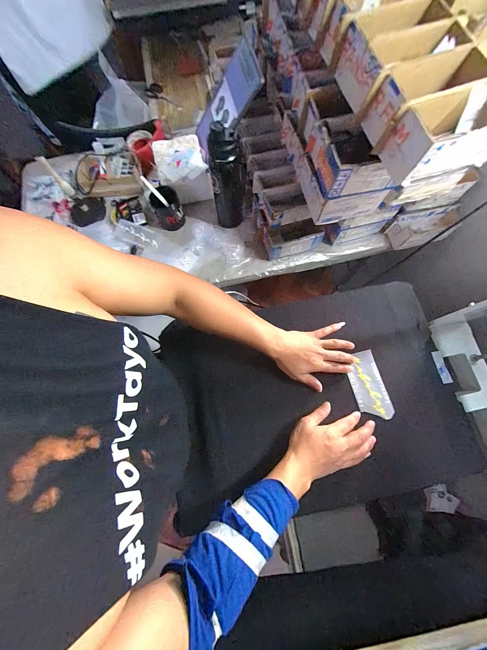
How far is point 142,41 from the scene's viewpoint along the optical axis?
1.10 meters

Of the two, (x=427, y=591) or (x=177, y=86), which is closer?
(x=427, y=591)

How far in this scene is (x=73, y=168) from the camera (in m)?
0.86

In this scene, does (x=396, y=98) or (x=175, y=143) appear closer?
(x=396, y=98)

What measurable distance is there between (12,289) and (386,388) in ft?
1.98

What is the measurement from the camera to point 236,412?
1.610ft

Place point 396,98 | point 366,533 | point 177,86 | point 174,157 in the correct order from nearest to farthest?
1. point 396,98
2. point 366,533
3. point 174,157
4. point 177,86

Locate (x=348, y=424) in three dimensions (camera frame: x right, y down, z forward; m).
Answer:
(0.193, 0.182, 0.433)

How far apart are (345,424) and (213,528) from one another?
0.27 m

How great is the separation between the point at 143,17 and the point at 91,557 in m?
1.83

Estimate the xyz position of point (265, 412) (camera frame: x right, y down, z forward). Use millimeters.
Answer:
(46, 182, 490)

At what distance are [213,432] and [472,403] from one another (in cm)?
66.6

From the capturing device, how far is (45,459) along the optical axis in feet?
0.54

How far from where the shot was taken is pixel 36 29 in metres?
0.91

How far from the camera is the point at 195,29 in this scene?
128.4 cm

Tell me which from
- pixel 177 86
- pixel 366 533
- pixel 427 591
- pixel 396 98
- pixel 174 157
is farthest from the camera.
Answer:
pixel 177 86

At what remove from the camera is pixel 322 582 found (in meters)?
0.47

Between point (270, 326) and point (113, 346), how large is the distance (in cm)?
30.3

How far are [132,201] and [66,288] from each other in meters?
0.73

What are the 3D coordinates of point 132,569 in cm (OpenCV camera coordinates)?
(-9.3, 20.4, 19.7)

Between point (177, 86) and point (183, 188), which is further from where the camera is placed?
point (177, 86)

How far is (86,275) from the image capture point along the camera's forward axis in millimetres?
239

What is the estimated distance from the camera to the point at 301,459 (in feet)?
1.31
